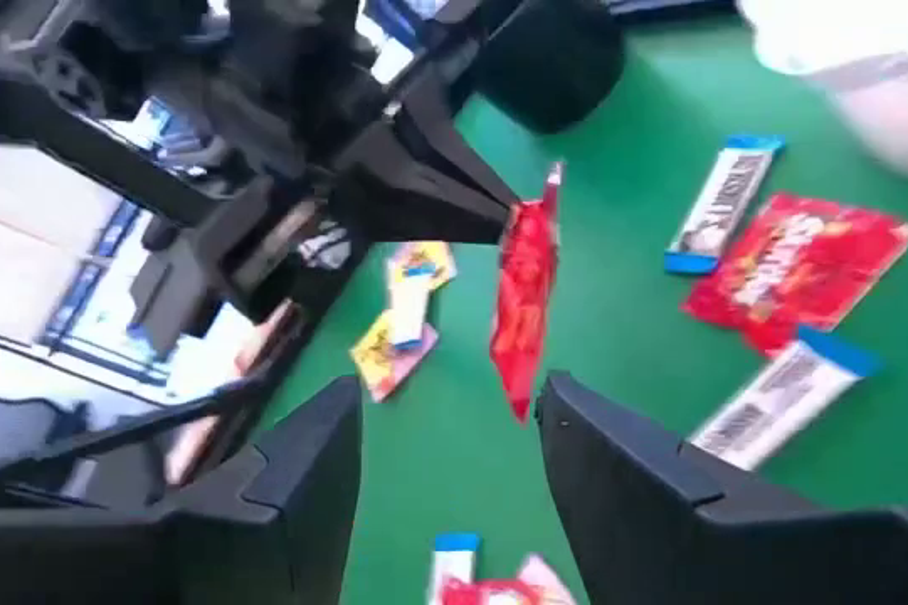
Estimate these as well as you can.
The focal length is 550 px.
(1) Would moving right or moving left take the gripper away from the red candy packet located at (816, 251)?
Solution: left
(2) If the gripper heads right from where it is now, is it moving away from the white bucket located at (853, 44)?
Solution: No
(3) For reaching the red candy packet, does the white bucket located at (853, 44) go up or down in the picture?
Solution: down
